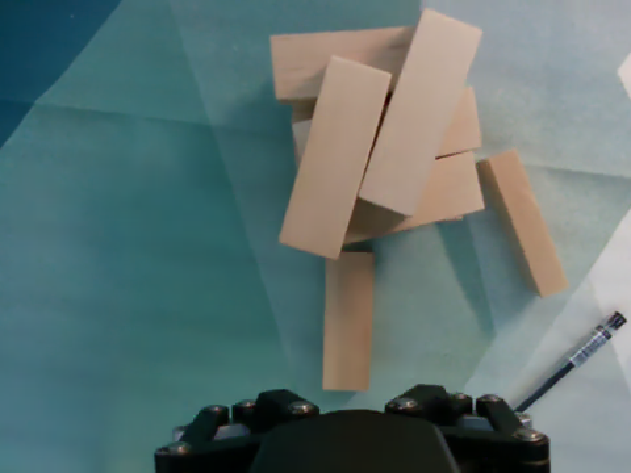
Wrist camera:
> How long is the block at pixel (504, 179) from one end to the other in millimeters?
80 millimetres
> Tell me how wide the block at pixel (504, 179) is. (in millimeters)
19 millimetres
